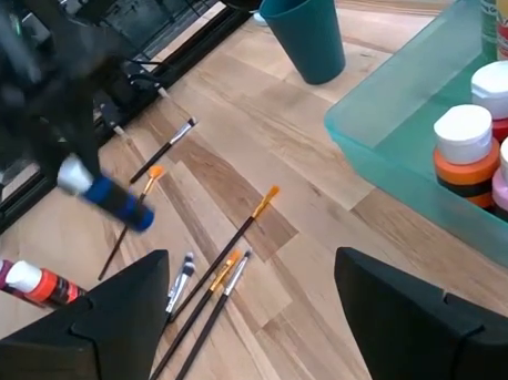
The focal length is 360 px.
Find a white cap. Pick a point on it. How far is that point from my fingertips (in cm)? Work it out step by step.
Where the fingertips would meet: at (258, 259), depth ≈ 10.9 cm
White cap: at (465, 125), depth ≈ 19.3 cm
Ahead = object depth - fingertip depth = 19.3 - 10.9 = 8.4 cm
Right of the fingertips ≈ 12.1 cm
Down from the fingertips ≈ -5.8 cm
Total distance = sqrt(ahead^2 + right^2 + down^2) = sqrt(8.4^2 + 12.1^2 + (-5.8)^2) = 15.8 cm
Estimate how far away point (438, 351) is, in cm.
6.3
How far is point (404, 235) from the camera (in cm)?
27.9
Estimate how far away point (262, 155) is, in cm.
42.4
